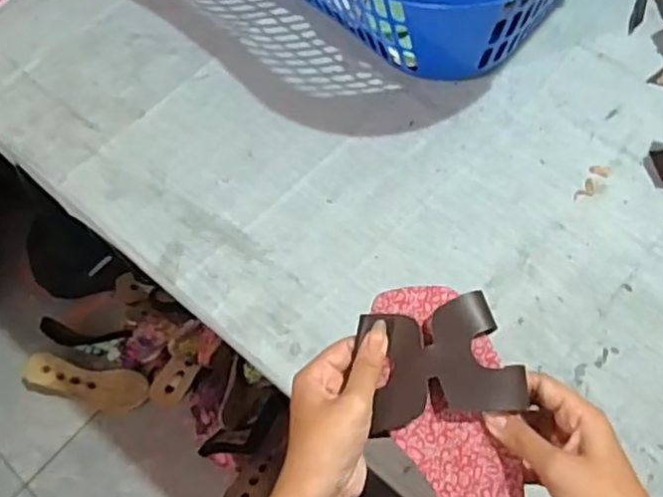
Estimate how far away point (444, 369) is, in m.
0.401
